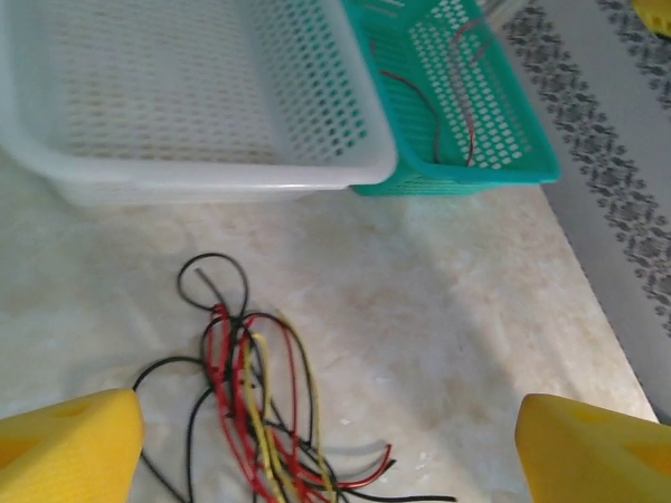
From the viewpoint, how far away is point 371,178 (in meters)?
0.32

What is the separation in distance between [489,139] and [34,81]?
0.48 meters

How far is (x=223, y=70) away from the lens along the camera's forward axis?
1.376 feet

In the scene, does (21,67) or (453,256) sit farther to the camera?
(453,256)

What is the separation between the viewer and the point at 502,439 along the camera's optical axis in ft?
1.42

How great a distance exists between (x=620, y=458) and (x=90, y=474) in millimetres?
87

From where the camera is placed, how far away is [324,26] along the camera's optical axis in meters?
0.39

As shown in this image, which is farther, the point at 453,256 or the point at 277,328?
the point at 453,256

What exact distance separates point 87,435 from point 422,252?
1.414 ft

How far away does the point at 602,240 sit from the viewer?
2.295 feet

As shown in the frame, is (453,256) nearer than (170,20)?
No

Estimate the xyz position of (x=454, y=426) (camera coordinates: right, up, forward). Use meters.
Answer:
(0.111, -0.163, 0.408)

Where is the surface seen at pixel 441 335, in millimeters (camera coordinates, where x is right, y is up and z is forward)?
(107, -85, 446)

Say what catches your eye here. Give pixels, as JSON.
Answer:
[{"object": "cables", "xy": [256, 407]}]

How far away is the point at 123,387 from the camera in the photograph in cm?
27.5

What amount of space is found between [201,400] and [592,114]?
708mm

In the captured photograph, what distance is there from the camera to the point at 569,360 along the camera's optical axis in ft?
1.80

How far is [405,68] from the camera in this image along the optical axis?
0.61 m
